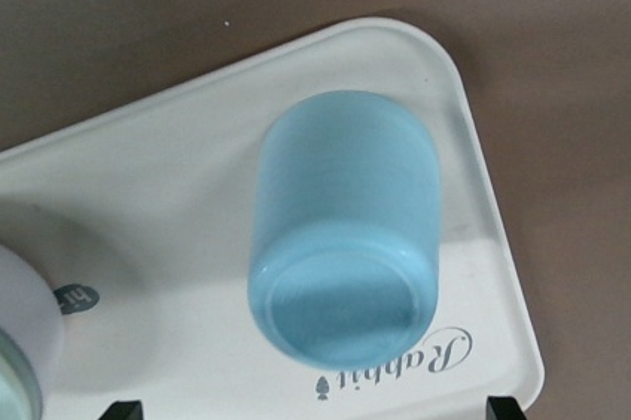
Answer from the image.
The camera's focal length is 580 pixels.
<question>Ignore everything else; how wide is the blue cup seen at (348, 247)?</question>
<answer>60 mm</answer>
<question>Could you estimate how far the blue cup seen at (348, 247) is from the camera?</question>
<answer>159 mm</answer>
